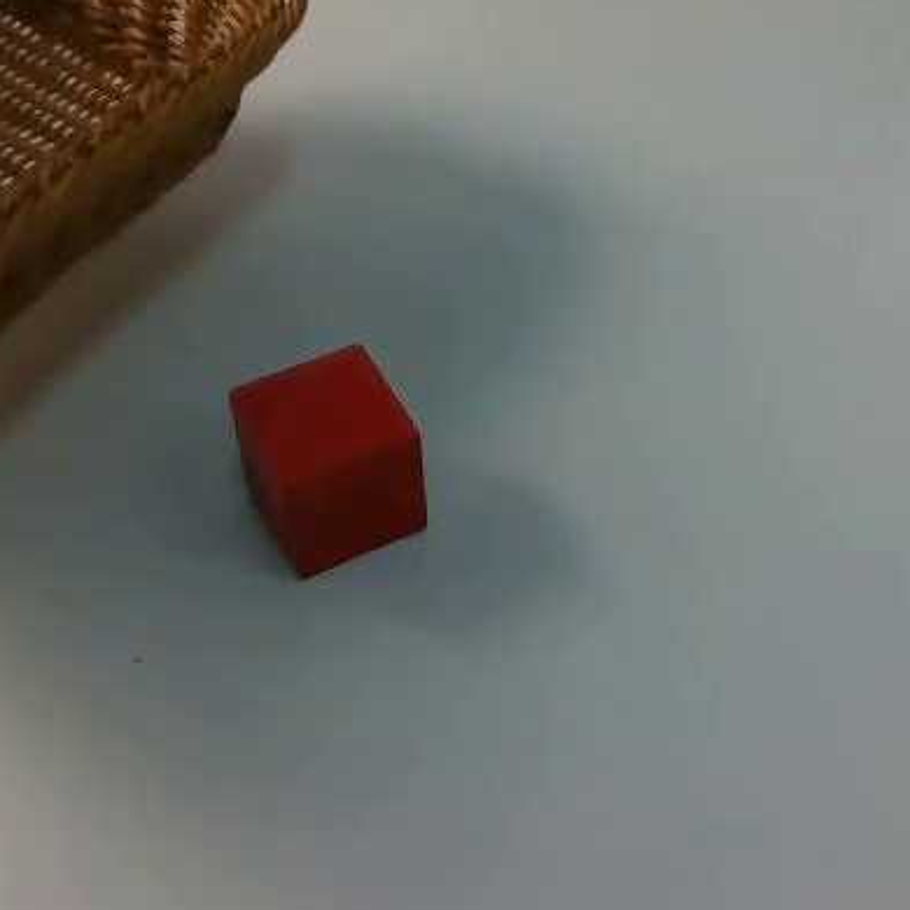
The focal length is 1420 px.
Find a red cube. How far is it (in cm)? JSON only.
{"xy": [332, 460], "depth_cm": 45.5}
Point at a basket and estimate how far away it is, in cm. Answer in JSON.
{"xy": [1, 59], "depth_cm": 62.7}
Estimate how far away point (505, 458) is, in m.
0.528
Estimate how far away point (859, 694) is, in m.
0.460
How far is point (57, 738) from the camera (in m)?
0.448
